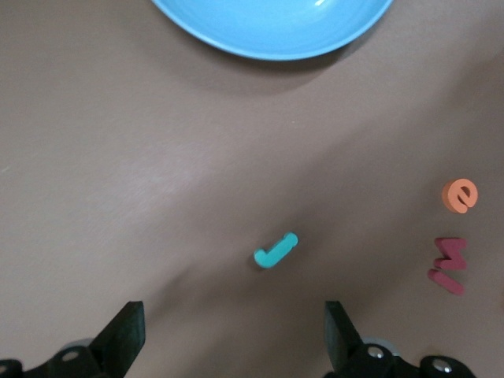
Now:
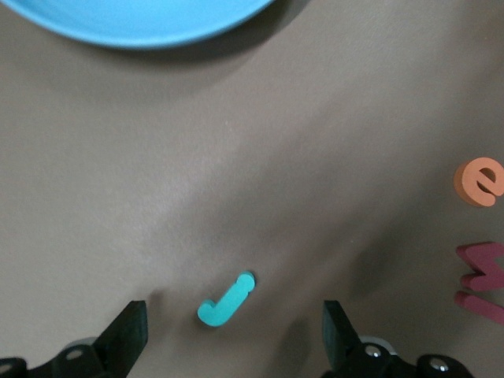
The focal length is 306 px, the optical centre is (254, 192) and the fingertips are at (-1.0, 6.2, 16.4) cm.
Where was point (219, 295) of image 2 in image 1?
[269, 246]
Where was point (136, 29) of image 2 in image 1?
[241, 40]
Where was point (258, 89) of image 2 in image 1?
[319, 101]
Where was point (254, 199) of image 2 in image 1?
[303, 181]
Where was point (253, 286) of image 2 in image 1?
[296, 242]
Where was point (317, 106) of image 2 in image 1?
[358, 122]
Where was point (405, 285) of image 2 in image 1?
[396, 260]
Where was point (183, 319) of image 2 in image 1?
[239, 261]
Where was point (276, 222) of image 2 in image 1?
[317, 200]
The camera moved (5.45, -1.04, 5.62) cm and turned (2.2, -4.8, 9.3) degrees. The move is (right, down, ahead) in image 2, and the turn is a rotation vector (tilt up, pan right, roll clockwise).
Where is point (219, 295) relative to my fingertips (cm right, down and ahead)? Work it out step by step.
Match in image 1: (269, 246)
Lens distortion: small
Corrected for the turn = (269, 246) rotated by (-2.2, 4.8, -9.3) degrees = (305, 253)
Parallax in x = 305 - 219 = 86 px
Pixels from centre = 305 - 254 = 51 px
Depth = (focal length * move right - pixels from centre * move ahead) / parallax = (306 * 5.45 - 51 * 5.62) / 86 = (1667.7 - 286.62) / 86 = 1381.08 / 86 = 16.1 cm
Right of the camera = (x - centre x) * depth / focal length = (219 - 254) * 16.1 / 306 = -1.8 cm
Down from the camera = (y - centre y) * depth / focal length = (295 - 192) * 16.1 / 306 = 5.4 cm
Offset = (right, down, depth) - fingertips = (-1.8, 5.4, 16.1) - (-1.0, 6.2, 16.4) = (-0.8, -0.8, -0.3) cm
Is that point where the fingertips would close? yes
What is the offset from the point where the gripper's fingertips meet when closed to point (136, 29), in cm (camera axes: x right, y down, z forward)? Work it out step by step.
Match in image 1: (241, 40)
Lens distortion: small
Corrected for the turn = (241, 40) rotated by (-2.2, 4.8, -9.3) degrees = (244, 57)
Parallax in x = 244 - 136 = 108 px
Pixels from centre = 244 - 254 = -10 px
Depth = (focal length * move right - pixels from centre * move ahead) / parallax = (306 * 5.45 - (-10) * 5.62) / 108 = (1667.7 - (-56.2)) / 108 = 1723.9 / 108 = 16.0 cm
Right of the camera = (x - centre x) * depth / focal length = (136 - 254) * 16.0 / 306 = -6.2 cm
Down from the camera = (y - centre y) * depth / focal length = (29 - 192) * 16.0 / 306 = -8.5 cm
Offset = (right, down, depth) - fingertips = (-6.2, -8.5, 16.0) - (-1.0, 6.2, 16.4) = (-5.2, -14.7, -0.4) cm
Is that point where the fingertips would close? no
